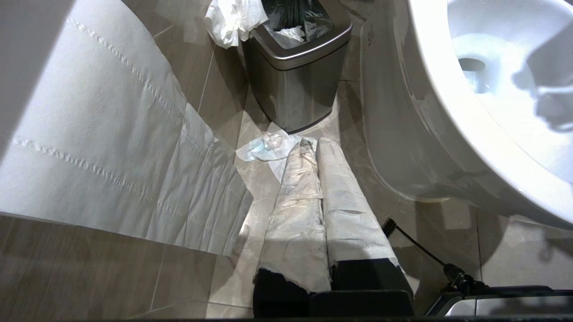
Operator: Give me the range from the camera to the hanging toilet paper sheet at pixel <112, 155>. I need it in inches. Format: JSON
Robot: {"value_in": 5.4}
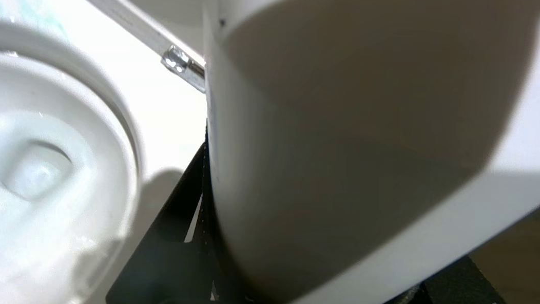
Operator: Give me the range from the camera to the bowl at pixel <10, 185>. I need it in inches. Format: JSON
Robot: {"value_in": 16.7}
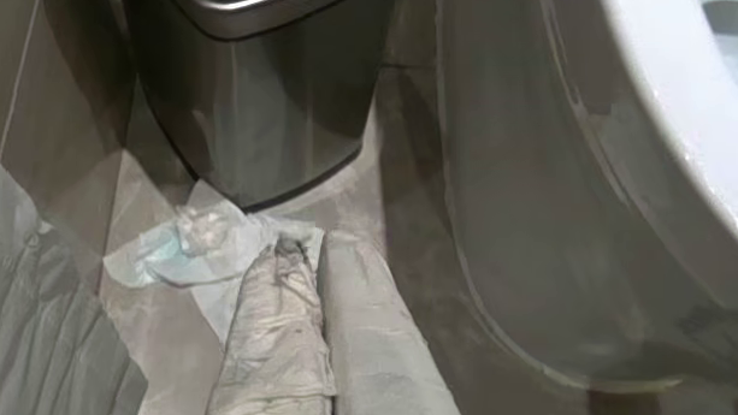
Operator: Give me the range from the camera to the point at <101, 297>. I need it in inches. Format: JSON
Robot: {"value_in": 28.3}
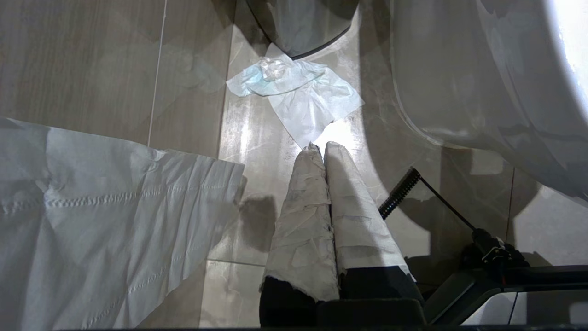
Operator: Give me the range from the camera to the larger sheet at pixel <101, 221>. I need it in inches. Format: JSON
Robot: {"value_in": 4.6}
